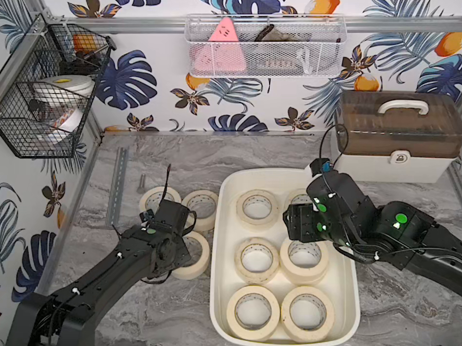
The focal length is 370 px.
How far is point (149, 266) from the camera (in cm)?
60.3
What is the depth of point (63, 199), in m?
1.078
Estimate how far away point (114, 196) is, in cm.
107.9
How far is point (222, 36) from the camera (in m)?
0.902
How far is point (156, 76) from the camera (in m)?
1.104
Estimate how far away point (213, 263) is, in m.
0.848
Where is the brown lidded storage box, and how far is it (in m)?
(402, 137), 0.970 m
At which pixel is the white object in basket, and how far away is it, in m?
(57, 99), 0.822 m
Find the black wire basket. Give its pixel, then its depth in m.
(40, 99), 0.824 m
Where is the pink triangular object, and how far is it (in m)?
(223, 53), 0.886 m
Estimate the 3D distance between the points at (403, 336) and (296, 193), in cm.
43.1
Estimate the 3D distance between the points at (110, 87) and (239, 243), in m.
0.628
